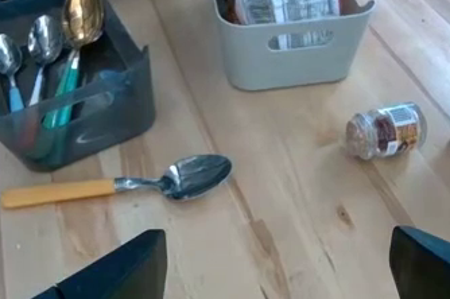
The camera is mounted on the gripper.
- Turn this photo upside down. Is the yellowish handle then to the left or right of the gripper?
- right
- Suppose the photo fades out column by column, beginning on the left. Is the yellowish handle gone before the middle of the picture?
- yes
